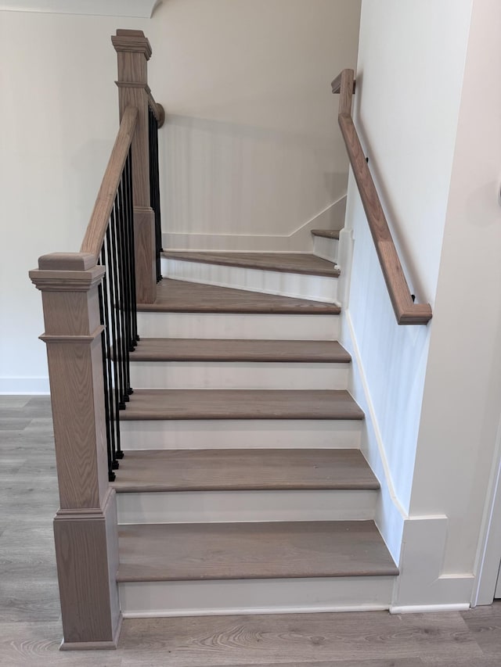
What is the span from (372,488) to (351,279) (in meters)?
0.95

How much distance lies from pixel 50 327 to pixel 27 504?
1293 millimetres

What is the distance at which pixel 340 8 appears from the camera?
2.94 metres

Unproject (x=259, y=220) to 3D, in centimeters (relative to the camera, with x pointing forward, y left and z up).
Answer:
(320, -6, 77)

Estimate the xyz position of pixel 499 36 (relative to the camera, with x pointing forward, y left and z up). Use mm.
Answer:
(1204, -637, 762)

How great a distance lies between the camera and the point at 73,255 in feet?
3.98

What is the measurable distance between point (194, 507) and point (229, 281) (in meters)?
1.38

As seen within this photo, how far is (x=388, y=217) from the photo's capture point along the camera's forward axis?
5.61ft

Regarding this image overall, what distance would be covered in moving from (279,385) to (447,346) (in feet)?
2.93

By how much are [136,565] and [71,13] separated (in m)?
3.06

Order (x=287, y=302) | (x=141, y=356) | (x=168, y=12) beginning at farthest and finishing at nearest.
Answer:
(x=168, y=12) > (x=287, y=302) > (x=141, y=356)

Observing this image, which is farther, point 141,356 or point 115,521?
point 141,356

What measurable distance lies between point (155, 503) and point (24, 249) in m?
2.18

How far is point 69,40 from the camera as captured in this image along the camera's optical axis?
9.36 ft

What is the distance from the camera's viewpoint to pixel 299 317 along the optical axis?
2.32 metres

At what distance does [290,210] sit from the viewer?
3.19 meters

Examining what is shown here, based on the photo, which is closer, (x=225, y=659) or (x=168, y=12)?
(x=225, y=659)

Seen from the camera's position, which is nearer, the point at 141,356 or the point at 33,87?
the point at 141,356

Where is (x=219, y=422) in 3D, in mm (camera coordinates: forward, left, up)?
(1927, 127, -366)

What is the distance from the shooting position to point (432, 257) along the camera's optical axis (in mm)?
1395

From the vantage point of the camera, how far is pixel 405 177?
1.59 m

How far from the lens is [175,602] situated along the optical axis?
1574 mm

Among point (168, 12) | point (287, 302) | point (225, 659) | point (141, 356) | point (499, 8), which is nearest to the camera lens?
point (499, 8)
